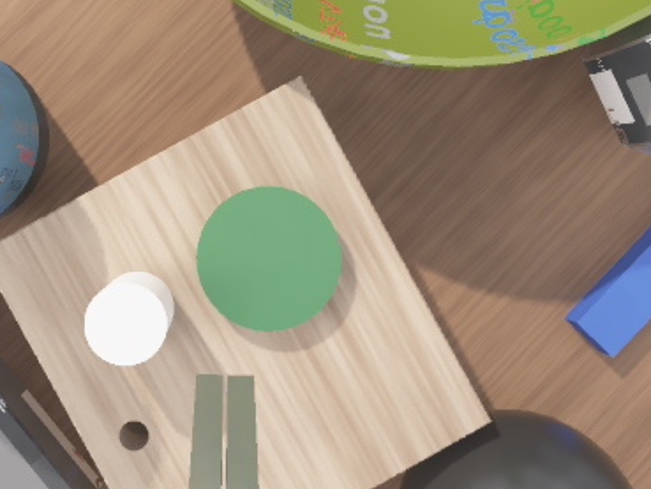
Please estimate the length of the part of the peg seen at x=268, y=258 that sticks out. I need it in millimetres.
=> 7
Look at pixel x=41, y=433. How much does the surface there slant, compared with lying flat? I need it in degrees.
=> 89
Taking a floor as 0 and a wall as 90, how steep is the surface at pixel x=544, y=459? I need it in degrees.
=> 53
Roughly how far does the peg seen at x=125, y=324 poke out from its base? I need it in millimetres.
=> 24
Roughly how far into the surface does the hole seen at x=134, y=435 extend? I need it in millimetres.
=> 14
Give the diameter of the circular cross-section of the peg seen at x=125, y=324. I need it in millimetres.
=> 18
